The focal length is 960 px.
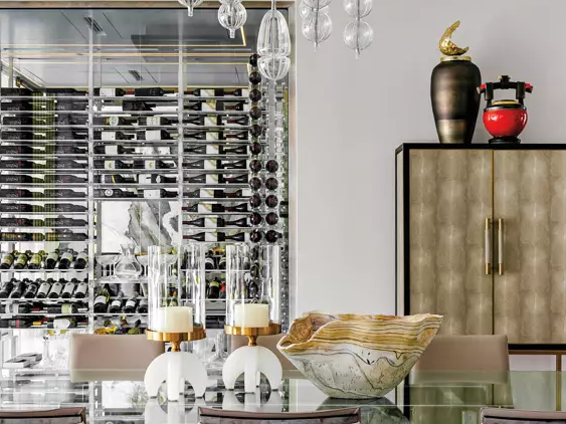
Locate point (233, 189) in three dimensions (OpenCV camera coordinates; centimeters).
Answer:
(-29, -13, 560)

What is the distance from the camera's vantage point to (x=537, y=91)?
5.43 metres

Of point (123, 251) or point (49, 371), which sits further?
point (123, 251)

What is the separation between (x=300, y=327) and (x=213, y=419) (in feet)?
2.73

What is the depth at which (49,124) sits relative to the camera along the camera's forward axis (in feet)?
18.7

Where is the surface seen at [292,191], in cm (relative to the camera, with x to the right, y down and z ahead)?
(5, -12, 551)

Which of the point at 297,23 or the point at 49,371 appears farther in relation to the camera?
the point at 297,23

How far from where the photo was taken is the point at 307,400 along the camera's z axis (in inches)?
114

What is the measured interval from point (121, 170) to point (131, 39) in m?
0.76

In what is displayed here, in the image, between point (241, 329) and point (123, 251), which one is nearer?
point (241, 329)

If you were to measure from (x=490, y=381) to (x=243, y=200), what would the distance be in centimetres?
257

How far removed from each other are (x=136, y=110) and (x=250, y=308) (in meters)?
2.79

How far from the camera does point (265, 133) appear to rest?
565 centimetres

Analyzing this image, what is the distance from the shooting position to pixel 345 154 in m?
5.40

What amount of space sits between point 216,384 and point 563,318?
2.58 metres

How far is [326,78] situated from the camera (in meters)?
5.41

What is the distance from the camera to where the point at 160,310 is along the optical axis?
9.87 ft

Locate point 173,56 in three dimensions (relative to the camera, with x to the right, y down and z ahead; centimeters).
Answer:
(-64, -90, 562)

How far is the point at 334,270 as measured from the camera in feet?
17.7

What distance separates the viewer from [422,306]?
197 inches

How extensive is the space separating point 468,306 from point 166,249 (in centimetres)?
179
